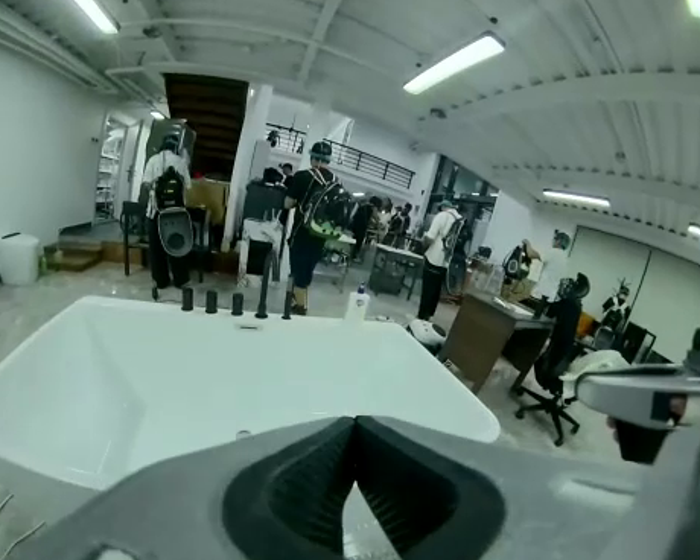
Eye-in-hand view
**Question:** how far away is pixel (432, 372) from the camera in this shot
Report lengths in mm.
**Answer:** Roughly 835 mm.

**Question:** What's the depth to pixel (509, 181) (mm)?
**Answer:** Close to 4009 mm.

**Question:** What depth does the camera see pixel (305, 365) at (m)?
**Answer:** Estimated at 0.881 m.

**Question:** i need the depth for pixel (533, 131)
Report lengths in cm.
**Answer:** Its depth is about 222.7 cm.

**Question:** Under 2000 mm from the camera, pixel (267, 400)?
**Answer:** yep

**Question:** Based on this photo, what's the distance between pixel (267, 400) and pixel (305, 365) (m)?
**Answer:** They're about 0.217 m apart.

